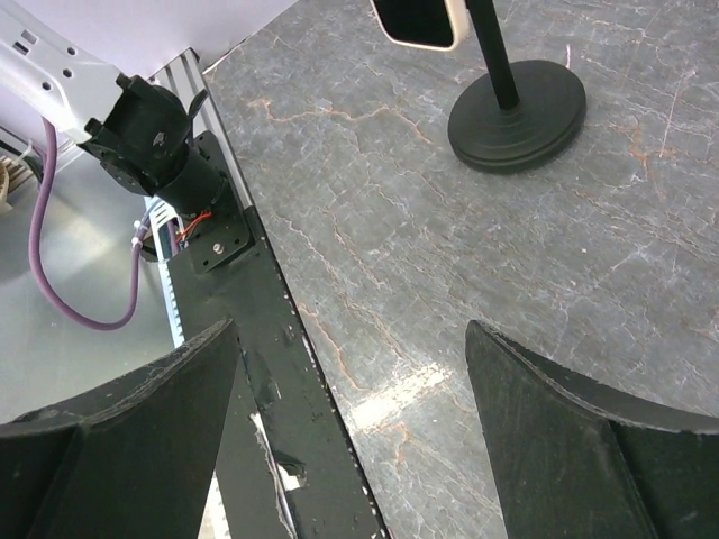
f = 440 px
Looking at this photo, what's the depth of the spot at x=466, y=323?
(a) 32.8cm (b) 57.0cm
a
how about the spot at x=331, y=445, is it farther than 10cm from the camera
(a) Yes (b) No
a
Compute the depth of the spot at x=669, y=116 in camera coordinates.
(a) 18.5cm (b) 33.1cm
b
